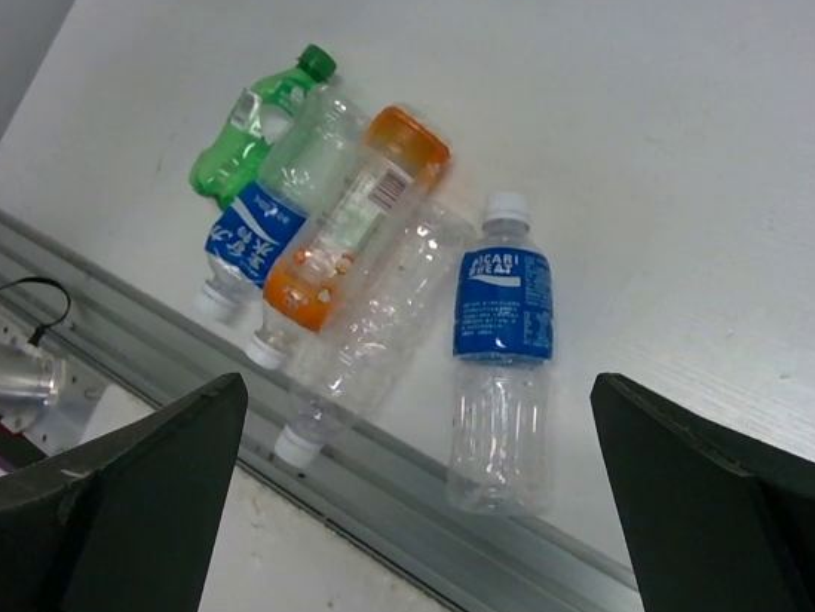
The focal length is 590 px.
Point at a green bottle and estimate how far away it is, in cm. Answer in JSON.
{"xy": [227, 164], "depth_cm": 48.2}
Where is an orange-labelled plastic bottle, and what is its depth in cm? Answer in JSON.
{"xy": [403, 159], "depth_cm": 42.0}
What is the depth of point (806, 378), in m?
0.346
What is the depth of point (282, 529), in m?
0.435
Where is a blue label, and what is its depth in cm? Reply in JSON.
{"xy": [503, 290], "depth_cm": 36.2}
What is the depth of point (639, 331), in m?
0.385
